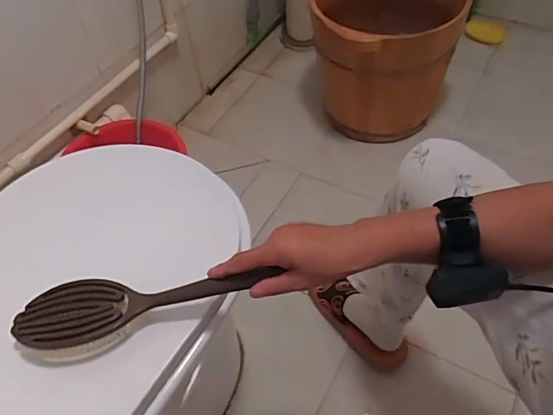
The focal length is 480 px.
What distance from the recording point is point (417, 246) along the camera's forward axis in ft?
1.50

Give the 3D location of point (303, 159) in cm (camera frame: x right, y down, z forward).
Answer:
(6.9, -12.6, 125.1)

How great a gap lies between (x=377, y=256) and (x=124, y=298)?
0.892 ft

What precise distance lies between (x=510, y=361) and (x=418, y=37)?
0.71 metres

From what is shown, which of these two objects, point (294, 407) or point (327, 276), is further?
point (294, 407)

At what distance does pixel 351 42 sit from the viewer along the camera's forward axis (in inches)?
40.29

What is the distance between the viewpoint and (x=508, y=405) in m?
0.84

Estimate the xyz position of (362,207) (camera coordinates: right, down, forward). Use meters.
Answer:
(0.208, -0.001, 1.171)

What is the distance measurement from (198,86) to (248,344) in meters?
0.77

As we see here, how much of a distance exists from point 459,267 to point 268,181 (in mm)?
788

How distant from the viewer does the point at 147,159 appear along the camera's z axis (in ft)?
2.25

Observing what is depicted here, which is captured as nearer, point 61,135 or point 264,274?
point 264,274

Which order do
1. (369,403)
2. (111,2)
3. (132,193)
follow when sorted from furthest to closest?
1. (111,2)
2. (369,403)
3. (132,193)

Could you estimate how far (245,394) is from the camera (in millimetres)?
882

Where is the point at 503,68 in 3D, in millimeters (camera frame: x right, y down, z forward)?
(677, -415, 1438)

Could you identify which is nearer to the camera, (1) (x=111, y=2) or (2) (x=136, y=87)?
(1) (x=111, y=2)

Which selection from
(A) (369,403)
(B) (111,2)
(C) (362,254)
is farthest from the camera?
(B) (111,2)

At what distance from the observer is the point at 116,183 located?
67.6 cm

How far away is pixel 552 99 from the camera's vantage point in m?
1.44

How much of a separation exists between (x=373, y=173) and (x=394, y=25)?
0.45 metres

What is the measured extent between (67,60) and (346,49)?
23.14 inches

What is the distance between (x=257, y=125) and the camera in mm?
1362

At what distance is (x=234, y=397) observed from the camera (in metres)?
0.87
